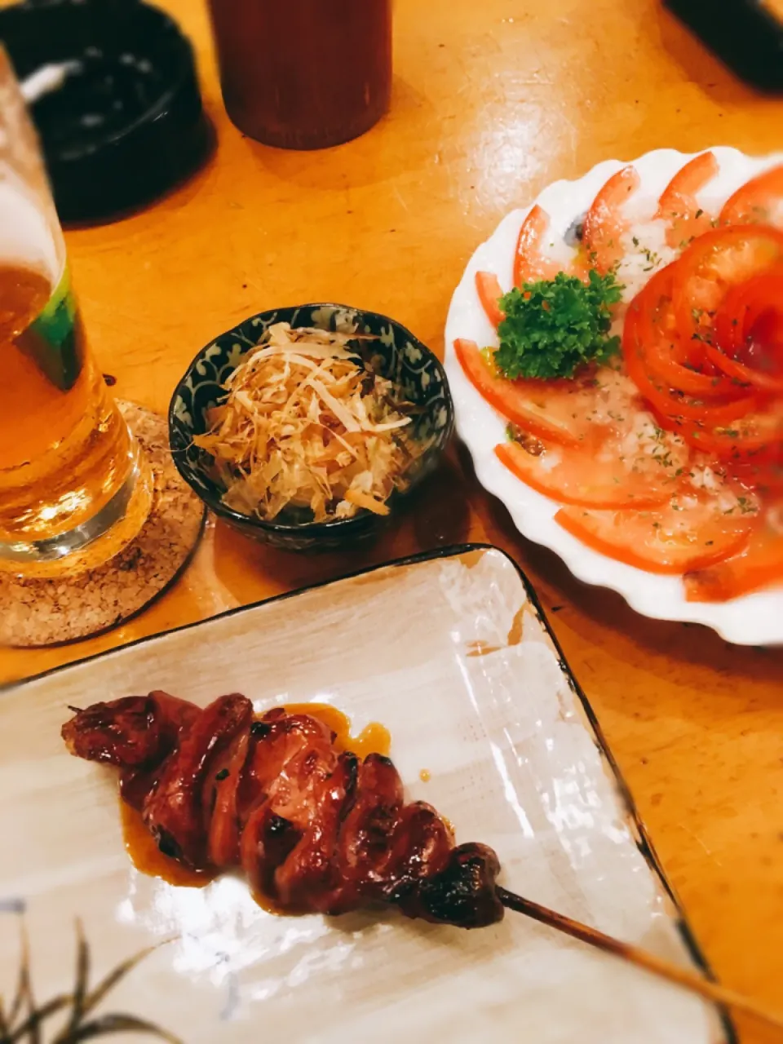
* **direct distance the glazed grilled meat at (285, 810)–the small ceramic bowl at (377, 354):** 15.8cm
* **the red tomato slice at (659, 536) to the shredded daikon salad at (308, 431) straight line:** 11.4cm
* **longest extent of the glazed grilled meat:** 12.3cm
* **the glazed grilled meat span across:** 4.6cm
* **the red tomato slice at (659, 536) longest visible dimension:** 5.8cm
